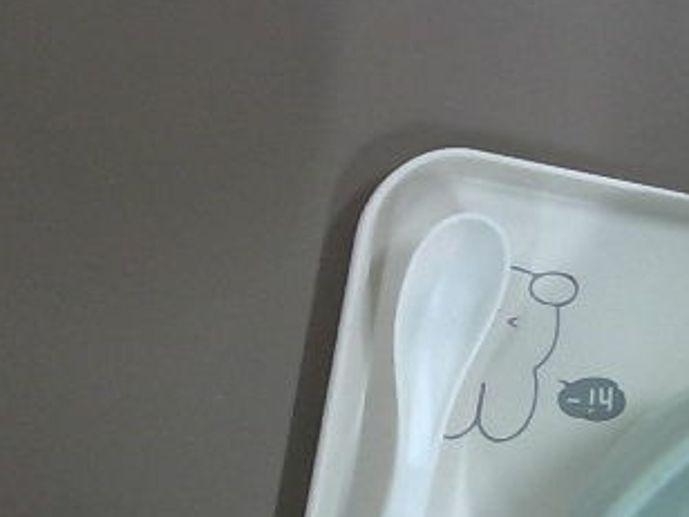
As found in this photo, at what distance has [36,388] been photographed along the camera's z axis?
322 millimetres

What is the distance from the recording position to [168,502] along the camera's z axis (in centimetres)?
33.6

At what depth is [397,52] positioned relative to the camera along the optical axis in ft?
1.137

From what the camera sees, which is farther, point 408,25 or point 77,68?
point 408,25

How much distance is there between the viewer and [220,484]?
0.340 meters

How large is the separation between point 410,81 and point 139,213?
0.099 metres

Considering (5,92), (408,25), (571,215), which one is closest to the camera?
(5,92)

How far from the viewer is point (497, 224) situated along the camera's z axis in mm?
361

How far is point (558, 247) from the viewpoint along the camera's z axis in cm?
36.9

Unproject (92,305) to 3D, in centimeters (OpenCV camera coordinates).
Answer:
(-7.7, 1.4, 32.4)

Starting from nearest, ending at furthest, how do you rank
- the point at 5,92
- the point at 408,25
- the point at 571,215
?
1. the point at 5,92
2. the point at 408,25
3. the point at 571,215

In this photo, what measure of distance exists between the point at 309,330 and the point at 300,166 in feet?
0.177

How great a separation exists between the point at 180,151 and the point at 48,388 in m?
0.083

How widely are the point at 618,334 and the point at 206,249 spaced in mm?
155

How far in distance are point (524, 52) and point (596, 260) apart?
80mm

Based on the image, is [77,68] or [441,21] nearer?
[77,68]

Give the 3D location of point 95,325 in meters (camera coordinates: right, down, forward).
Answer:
(-0.076, 0.021, 0.325)

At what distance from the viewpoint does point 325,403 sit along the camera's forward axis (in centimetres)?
34.8

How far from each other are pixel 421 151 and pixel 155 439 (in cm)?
12.8

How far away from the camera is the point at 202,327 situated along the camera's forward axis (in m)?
0.335

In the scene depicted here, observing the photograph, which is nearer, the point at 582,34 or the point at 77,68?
the point at 77,68

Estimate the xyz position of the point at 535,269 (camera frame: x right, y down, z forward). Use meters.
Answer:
(0.068, 0.004, 0.367)

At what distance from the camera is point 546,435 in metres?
0.374
